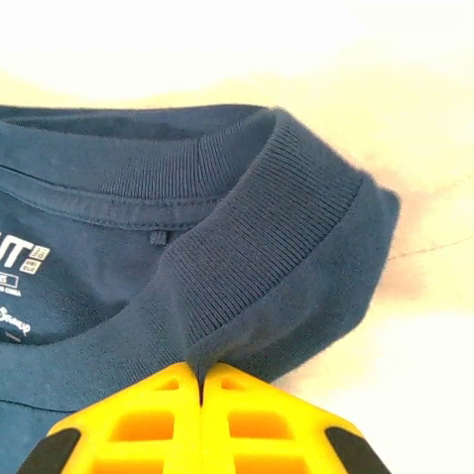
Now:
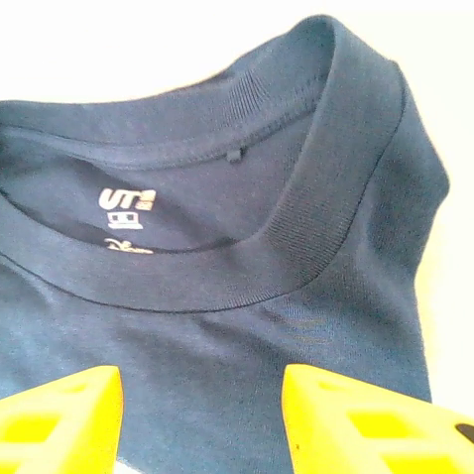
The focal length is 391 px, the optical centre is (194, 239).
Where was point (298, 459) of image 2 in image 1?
on the gripper
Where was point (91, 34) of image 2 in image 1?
out of view
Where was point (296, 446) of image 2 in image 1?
on the gripper
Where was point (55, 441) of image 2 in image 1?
on the gripper
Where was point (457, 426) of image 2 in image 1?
on the gripper
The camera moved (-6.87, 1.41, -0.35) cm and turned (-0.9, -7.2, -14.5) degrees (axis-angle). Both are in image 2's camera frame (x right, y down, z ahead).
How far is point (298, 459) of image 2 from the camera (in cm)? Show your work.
Same point in image 1: it moves with the camera, so can't triangulate
Depth by eye ≈ 8.1 cm
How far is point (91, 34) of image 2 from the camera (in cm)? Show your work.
Same point in image 1: out of view, so can't triangulate
Depth by eye ≈ 21.2 cm
